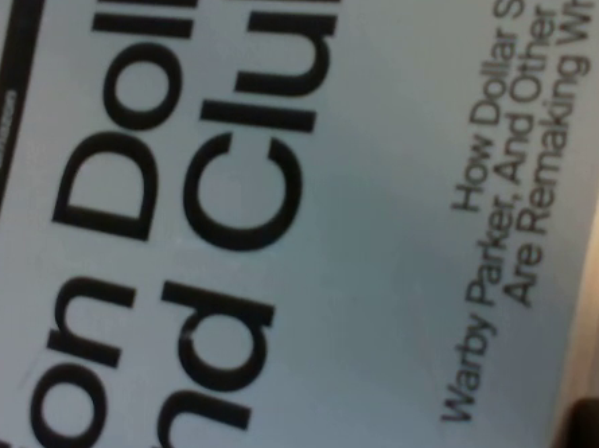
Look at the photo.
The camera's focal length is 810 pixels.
estimated 3D distance, the surface at (x=471, y=106) to the surface at (x=242, y=120) ... 3.7 cm
the surface at (x=376, y=263) depth estimate ... 11.9 cm
more distant: the surface at (x=159, y=331) or the surface at (x=493, y=404) ... the surface at (x=159, y=331)
